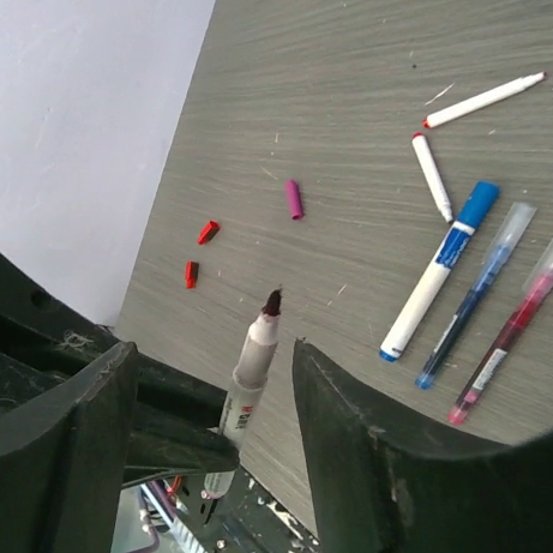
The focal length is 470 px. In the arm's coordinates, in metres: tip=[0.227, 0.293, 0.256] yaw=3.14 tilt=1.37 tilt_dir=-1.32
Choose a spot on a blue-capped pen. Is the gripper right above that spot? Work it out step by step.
Blue-capped pen: at (521, 212)
Going straight down, the gripper lands at: (513, 412)
Offset right in the picture ≈ 0.036 m
Offset up in the picture ≈ 0.122 m
Picture right, in the arm's axes = (cos(yaw), sin(yaw)) = (cos(3.14), sin(3.14)) = (-1.000, 0.002)
Picture up, in the arm's axes = (-sin(yaw), cos(yaw)) = (-0.002, -1.000)
Move = offset right · picture right + offset up · picture up = 0.036 · (-1.000, 0.002) + 0.122 · (-0.002, -1.000) = (-0.036, -0.122) m
Target = tip + move = (0.227, 0.293) + (-0.036, -0.122) = (0.191, 0.171) m
Distance to move = √((-0.036)² + (-0.122)²) = 0.127 m
Lined up (within 0.02 m)? 0.127 ≥ 0.02, so no
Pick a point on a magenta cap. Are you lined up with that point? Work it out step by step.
Magenta cap: at (292, 188)
Going straight down, the gripper lands at: (513, 412)
Offset right in the picture ≈ -0.150 m
Offset up in the picture ≈ 0.235 m
Picture right, in the arm's axes = (cos(yaw), sin(yaw)) = (cos(3.14), sin(3.14)) = (-1.000, 0.002)
Picture up, in the arm's axes = (-sin(yaw), cos(yaw)) = (-0.002, -1.000)
Move = offset right · picture right + offset up · picture up = -0.150 · (-1.000, 0.002) + 0.235 · (-0.002, -1.000) = (0.150, -0.235) m
Target = tip + move = (0.227, 0.293) + (0.150, -0.235) = (0.377, 0.058) m
Distance to move = √(0.150² + (-0.235)²) = 0.279 m
Lined up (within 0.02 m)? 0.279 ≥ 0.02, so no
